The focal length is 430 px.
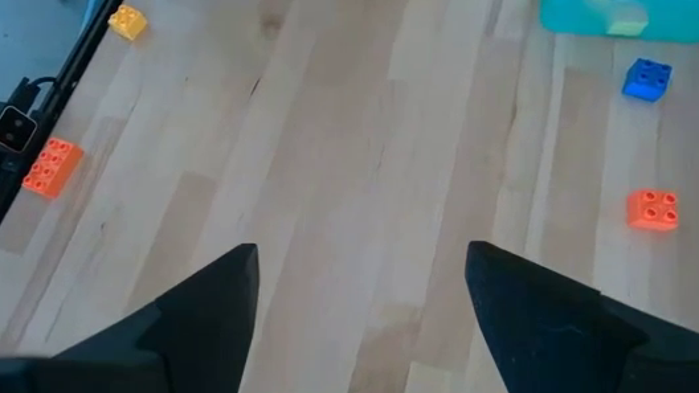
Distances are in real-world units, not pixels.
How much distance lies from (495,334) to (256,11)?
545mm

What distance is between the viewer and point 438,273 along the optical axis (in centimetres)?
41.9

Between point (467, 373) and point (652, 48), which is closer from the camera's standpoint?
point (467, 373)

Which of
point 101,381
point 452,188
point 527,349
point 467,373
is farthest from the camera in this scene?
point 452,188

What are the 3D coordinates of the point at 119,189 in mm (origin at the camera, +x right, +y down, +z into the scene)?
(-258, -7, 468)

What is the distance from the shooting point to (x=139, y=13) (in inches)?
20.93

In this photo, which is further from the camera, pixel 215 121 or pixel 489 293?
pixel 215 121

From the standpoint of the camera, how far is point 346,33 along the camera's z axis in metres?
0.523

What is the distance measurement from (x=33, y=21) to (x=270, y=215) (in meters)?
1.862

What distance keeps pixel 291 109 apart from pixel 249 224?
142 mm

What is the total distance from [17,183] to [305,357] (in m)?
0.390

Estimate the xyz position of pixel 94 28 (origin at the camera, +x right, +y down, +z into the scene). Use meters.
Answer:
(-0.338, -0.223, 0.545)

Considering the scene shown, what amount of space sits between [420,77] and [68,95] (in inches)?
17.17

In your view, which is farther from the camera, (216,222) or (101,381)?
(216,222)

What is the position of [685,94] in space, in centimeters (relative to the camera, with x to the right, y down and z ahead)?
(35.1, -10.7, 46.6)

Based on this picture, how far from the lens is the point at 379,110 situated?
0.483 m

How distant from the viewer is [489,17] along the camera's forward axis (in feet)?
1.695

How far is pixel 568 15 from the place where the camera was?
1.549 ft

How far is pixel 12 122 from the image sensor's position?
1.499 feet

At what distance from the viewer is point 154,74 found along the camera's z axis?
20.45 inches

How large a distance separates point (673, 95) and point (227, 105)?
0.485 m

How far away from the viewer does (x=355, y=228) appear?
43.8 cm

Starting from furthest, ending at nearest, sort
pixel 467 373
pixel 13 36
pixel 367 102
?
pixel 13 36
pixel 367 102
pixel 467 373
